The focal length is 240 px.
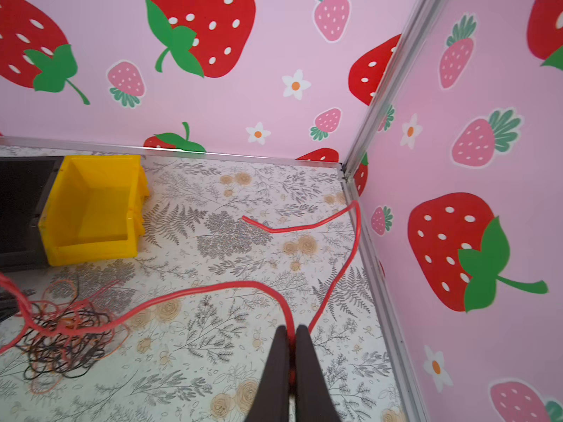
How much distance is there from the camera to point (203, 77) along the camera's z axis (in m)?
0.494

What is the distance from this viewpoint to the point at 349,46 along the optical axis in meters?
0.460

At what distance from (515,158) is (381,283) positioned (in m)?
0.334

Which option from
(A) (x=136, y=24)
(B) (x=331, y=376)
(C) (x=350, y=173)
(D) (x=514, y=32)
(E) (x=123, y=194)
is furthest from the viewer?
(C) (x=350, y=173)

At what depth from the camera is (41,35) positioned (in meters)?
0.425

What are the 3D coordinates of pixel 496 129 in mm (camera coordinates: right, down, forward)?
(283, -100, 294)

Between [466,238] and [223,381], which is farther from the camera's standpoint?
[223,381]

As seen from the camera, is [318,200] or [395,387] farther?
[318,200]

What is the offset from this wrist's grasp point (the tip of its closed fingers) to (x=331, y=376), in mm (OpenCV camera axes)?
(79, 204, 293)

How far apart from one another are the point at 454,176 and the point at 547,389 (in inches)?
10.09

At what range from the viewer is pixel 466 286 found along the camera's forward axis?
33.6 centimetres

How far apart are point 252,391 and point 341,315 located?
0.189 metres

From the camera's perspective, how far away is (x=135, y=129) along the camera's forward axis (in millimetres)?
576

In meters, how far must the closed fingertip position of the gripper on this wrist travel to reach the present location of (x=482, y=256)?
0.348

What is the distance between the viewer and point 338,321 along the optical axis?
436mm

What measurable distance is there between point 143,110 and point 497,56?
643 millimetres

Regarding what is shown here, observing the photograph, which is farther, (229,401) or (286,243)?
(286,243)

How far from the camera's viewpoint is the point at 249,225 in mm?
519

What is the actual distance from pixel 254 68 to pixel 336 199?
1.101ft

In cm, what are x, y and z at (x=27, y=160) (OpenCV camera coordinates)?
(-43.8, -8.4, 43.1)

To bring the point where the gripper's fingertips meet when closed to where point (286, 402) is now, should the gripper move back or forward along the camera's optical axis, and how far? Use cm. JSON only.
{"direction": "back", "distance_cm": 3.4}

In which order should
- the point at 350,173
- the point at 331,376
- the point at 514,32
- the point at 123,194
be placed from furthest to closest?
1. the point at 350,173
2. the point at 123,194
3. the point at 331,376
4. the point at 514,32

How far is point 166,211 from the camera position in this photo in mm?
505

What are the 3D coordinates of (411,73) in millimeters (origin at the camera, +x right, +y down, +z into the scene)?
(264, -262, 461)

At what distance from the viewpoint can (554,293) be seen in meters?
0.235

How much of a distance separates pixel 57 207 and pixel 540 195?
2.178 feet

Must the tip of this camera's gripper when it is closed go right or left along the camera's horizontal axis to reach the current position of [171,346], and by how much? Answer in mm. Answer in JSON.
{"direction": "left", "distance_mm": 173}
